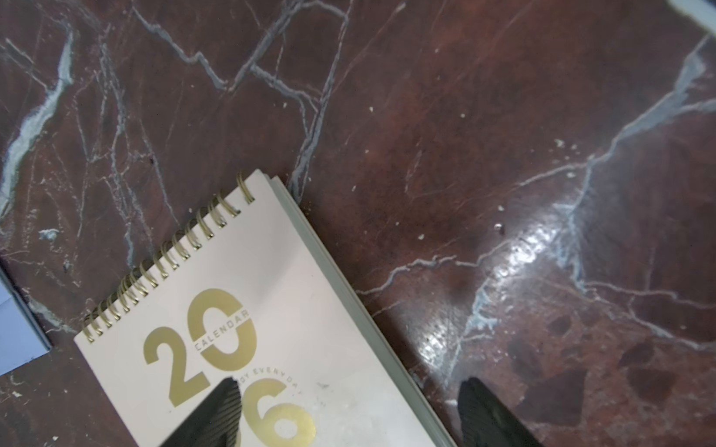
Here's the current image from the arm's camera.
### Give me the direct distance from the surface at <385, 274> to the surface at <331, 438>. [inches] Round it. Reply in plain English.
Close to 3 in.

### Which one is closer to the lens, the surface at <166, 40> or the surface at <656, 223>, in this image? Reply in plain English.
Pretty sure it's the surface at <656, 223>.

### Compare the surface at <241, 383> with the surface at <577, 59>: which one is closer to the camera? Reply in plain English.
I'd say the surface at <577, 59>.

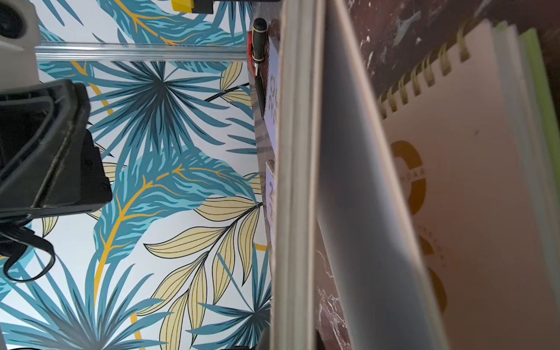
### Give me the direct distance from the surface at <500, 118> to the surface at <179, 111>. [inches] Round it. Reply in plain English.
Close to 34 in.

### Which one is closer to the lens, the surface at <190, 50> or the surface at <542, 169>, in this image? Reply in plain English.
Pretty sure it's the surface at <542, 169>.

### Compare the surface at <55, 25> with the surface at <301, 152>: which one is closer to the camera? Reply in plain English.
I'd say the surface at <301, 152>.

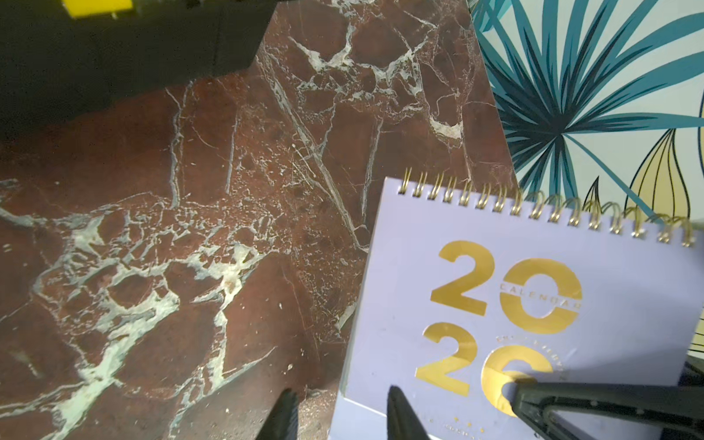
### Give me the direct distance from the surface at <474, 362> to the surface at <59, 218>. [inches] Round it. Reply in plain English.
Close to 11 in.

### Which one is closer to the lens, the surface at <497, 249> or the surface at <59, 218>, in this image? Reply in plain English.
Pretty sure it's the surface at <497, 249>.

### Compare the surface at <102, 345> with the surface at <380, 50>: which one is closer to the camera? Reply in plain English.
I'd say the surface at <102, 345>.

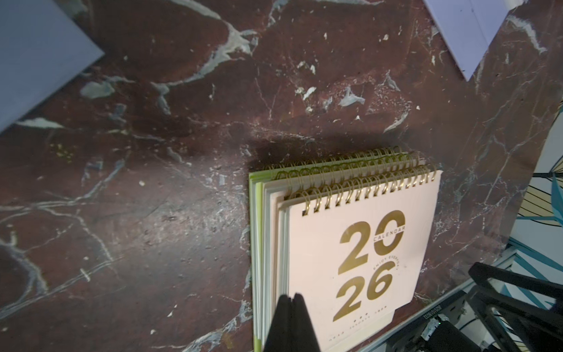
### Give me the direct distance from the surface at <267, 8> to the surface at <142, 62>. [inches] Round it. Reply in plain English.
Close to 3 in.

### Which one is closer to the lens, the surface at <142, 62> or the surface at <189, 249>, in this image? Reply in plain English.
Pretty sure it's the surface at <142, 62>.

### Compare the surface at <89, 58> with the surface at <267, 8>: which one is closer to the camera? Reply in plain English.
I'd say the surface at <89, 58>.

